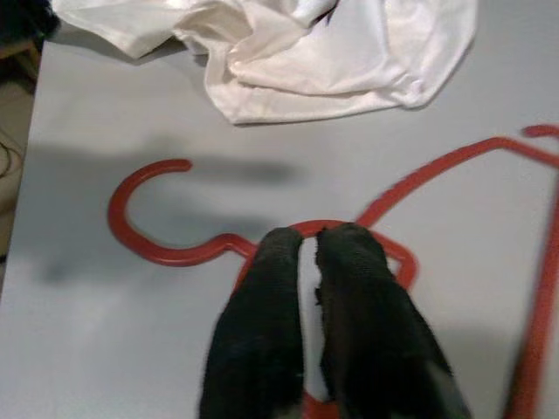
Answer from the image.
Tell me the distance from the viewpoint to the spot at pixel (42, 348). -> The spot at pixel (42, 348) sits 130 millimeters from the camera.
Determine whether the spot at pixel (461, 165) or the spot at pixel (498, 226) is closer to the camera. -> Out of the spot at pixel (461, 165) and the spot at pixel (498, 226), closest to the camera is the spot at pixel (498, 226).
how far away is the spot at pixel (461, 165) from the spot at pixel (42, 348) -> The spot at pixel (461, 165) lies at a distance from the spot at pixel (42, 348) of about 218 millimeters.
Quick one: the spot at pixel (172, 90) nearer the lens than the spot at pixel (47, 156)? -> nope
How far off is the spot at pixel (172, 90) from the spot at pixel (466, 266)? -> A string stretched from the spot at pixel (466, 266) to the spot at pixel (172, 90) would measure 206 millimeters.
